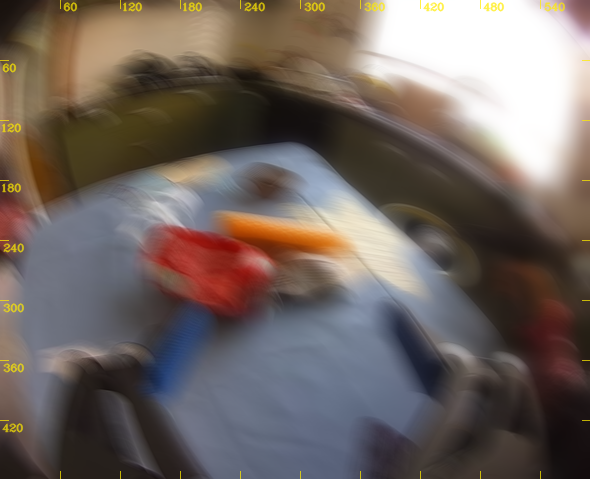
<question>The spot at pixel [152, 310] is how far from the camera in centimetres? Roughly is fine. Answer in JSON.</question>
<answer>{"estimate_cm": 19}</answer>
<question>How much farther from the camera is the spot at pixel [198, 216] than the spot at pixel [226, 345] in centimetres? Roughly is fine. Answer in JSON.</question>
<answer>{"estimate_cm": 11}</answer>
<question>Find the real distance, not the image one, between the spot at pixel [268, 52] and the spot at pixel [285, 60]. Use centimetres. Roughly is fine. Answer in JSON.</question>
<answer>{"estimate_cm": 28}</answer>
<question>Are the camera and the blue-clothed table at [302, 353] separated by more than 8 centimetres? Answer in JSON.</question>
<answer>{"estimate": true}</answer>
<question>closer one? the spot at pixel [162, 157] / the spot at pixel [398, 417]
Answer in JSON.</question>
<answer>{"estimate": "spot at pixel [398, 417]"}</answer>
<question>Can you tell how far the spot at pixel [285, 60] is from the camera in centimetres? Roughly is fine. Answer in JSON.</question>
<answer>{"estimate_cm": 135}</answer>
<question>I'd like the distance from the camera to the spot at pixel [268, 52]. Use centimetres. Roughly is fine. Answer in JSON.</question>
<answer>{"estimate_cm": 143}</answer>
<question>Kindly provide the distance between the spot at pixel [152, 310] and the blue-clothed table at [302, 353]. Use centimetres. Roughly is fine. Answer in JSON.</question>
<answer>{"estimate_cm": 15}</answer>
